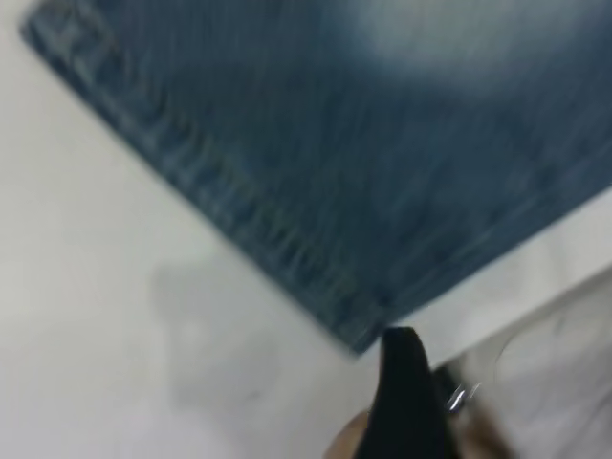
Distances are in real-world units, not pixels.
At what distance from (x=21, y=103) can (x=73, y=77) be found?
2.0 centimetres

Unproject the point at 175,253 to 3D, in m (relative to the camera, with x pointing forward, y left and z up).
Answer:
(0.218, 0.051, -0.007)

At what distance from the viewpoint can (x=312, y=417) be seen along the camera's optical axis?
0.233m

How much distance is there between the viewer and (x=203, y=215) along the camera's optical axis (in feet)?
0.711

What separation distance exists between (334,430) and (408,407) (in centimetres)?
15.0

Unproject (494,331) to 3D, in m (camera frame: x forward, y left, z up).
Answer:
(0.228, -0.071, -0.037)

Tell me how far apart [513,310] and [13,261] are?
18.9 cm

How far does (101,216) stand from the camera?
216 millimetres

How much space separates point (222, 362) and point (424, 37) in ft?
0.460

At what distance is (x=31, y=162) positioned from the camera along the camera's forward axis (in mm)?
213

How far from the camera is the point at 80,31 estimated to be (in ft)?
0.675

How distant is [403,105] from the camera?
206mm

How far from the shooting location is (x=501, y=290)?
0.223 meters

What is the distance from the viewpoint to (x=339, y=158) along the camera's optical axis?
210 millimetres

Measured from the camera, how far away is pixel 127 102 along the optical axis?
0.210 meters

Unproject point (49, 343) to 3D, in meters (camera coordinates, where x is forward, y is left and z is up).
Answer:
(0.227, 0.101, -0.041)

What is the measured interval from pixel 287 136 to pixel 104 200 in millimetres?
71

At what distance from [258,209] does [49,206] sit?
0.250ft
